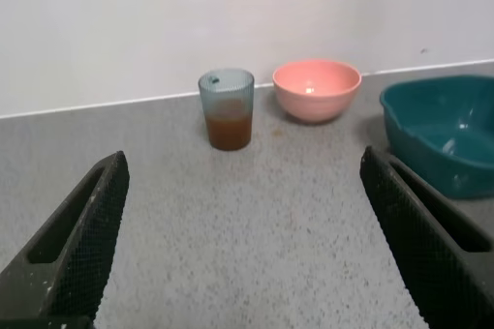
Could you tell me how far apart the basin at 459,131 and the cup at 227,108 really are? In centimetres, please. 37.2 centimetres.
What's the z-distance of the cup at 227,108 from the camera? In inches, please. 17.9 inches.
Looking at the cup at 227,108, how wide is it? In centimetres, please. 7.3 centimetres.
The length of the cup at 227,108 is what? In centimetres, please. 13.0 centimetres.
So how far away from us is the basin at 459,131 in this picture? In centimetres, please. 49.1 centimetres.
